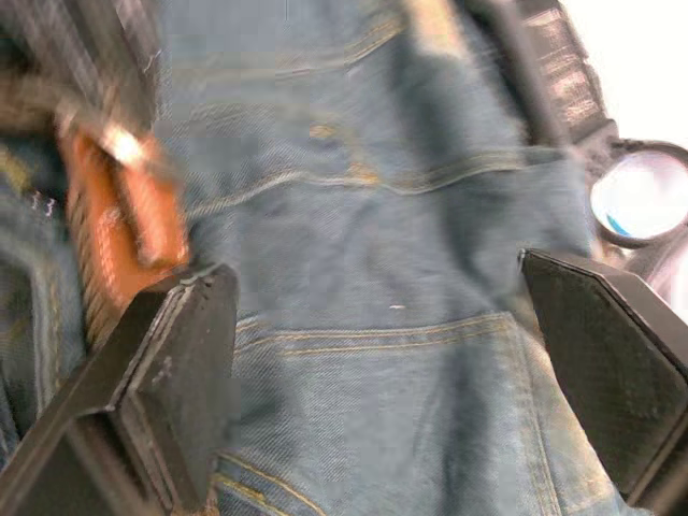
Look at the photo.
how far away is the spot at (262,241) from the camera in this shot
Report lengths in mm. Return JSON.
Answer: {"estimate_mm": 147}
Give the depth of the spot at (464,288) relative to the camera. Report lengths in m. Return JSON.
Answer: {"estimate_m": 0.191}
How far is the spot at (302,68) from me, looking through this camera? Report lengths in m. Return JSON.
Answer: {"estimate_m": 0.203}
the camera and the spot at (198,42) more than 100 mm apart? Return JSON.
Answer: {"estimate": true}
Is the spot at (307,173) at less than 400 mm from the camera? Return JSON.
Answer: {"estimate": true}
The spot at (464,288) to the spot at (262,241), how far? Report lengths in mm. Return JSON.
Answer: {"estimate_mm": 96}
